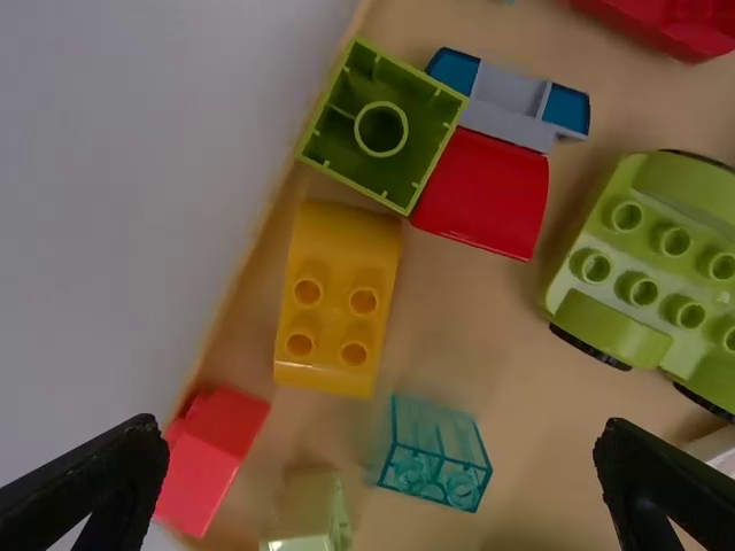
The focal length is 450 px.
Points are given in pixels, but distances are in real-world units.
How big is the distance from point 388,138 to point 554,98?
0.050 meters

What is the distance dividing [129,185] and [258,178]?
43 mm

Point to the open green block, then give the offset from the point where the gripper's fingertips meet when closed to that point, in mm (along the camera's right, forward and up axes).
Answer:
(383, 126), offset (1, 22, 74)

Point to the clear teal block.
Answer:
(433,452)

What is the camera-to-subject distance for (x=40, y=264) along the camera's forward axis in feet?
0.502

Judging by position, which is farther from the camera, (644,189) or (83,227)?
(83,227)

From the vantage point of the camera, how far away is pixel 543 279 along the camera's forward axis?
14.3 cm

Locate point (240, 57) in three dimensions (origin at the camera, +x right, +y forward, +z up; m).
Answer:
(-0.043, 0.139, 0.069)

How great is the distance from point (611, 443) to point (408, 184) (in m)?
0.074

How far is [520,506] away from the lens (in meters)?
0.173

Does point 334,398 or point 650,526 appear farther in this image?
point 334,398

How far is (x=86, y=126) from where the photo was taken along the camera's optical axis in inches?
5.65

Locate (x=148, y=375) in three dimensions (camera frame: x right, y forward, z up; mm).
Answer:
(-83, 162, -35)

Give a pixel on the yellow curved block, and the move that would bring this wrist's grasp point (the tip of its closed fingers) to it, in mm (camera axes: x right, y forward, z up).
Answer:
(332, 286), offset (-14, 38, 33)

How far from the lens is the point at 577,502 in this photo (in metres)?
0.172

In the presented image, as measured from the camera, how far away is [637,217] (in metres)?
0.125

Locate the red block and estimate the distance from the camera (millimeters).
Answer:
(214, 460), 134 millimeters

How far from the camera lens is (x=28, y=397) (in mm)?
164

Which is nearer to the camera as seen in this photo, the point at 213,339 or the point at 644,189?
the point at 644,189

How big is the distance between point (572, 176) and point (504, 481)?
0.376ft

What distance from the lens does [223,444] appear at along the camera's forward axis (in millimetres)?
136
